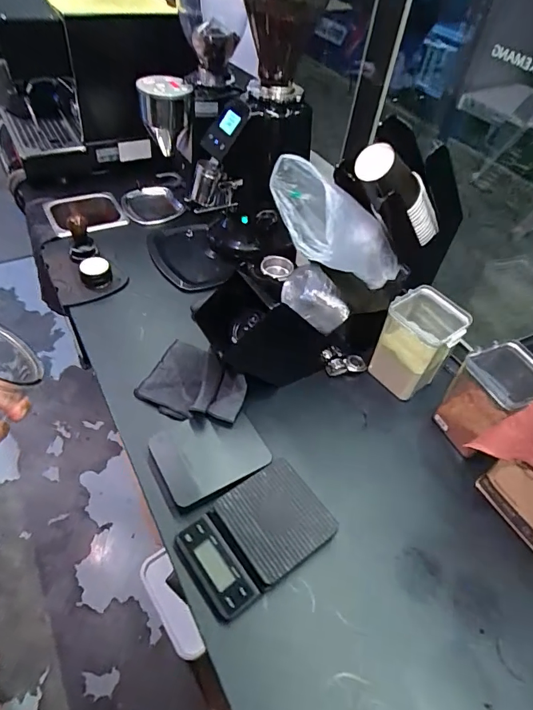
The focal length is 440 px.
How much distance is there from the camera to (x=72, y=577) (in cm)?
137.4

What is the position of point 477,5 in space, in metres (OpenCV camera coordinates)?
(0.929, -1.538, 1.935)

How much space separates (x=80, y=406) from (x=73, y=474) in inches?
10.80

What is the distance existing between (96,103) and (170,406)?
82.8 centimetres

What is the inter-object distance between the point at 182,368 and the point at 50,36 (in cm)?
76.5

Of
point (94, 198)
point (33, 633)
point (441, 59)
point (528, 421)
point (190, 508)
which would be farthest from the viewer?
point (441, 59)

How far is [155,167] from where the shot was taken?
1.123 metres

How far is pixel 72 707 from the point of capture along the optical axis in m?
1.167

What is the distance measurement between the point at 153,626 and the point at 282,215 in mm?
1272

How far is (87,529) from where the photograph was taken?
1466mm

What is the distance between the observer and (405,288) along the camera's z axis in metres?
0.783

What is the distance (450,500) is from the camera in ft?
2.220

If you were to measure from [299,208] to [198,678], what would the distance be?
1.278 m

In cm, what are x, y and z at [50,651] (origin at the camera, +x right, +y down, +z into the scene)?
(-61.2, 84.0, 124.4)

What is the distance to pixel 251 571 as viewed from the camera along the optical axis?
56.5cm

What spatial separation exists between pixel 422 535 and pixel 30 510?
136.2 cm

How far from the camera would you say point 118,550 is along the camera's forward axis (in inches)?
56.26

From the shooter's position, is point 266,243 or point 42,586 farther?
point 42,586

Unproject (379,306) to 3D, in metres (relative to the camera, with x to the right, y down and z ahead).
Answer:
(0.213, -0.091, 0.829)

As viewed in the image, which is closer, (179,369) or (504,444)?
(504,444)

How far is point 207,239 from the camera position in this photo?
3.347 ft

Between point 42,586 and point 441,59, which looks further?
point 441,59

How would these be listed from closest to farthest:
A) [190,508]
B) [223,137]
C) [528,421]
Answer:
[528,421] < [190,508] < [223,137]
